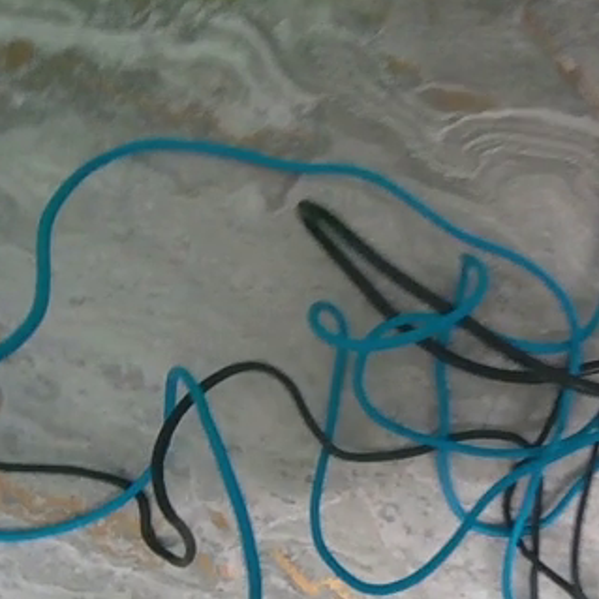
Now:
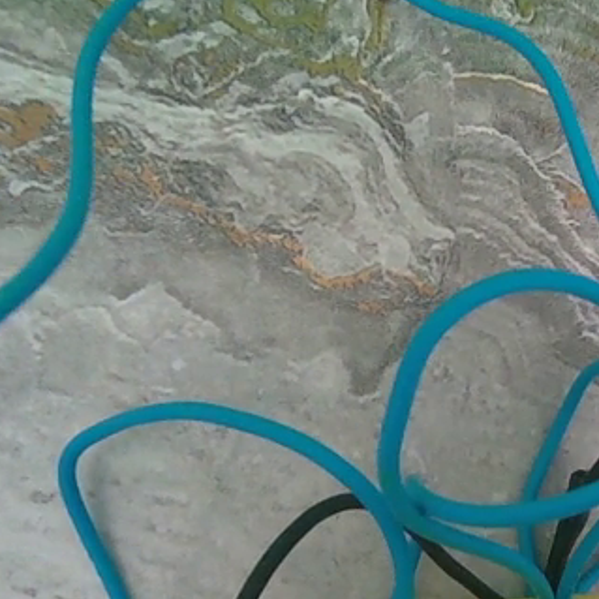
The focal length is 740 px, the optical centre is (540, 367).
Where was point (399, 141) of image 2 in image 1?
[270, 40]
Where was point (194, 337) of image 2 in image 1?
[156, 186]
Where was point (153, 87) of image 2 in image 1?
[96, 22]
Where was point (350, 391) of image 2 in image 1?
[266, 210]
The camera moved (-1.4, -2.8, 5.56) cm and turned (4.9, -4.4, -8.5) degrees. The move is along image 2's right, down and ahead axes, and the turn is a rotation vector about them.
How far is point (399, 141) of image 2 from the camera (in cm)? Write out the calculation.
Match in image 1: (270, 40)
Lens distortion: small
Without the rotation = (270, 40) rotated by (-4.9, 4.4, 8.5) degrees = (384, 89)
Disparity in y = 89 - 141 = -52 px
Pixels from centre = 89 - 367 = -278 px
Depth = (focal length * move down - pixels from centre * move ahead) / disparity = (740 * (-2.8) - (-278) * 5.56) / (-52) = (-2072 - (-1545.68)) / (-52) = -526.32 / (-52) = 10.1 cm
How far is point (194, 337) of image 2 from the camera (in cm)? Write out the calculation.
Match in image 1: (156, 186)
Lens distortion: small
Without the rotation = (156, 186) rotated by (-4.9, 4.4, 8.5) degrees = (256, 209)
Disparity in y = 209 - 337 = -128 px
Pixels from centre = 209 - 367 = -158 px
Depth = (focal length * move down - pixels from centre * move ahead) / disparity = (740 * (-2.8) - (-158) * 5.56) / (-128) = (-2072 - (-878.48)) / (-128) = -1193.52 / (-128) = 9.3 cm
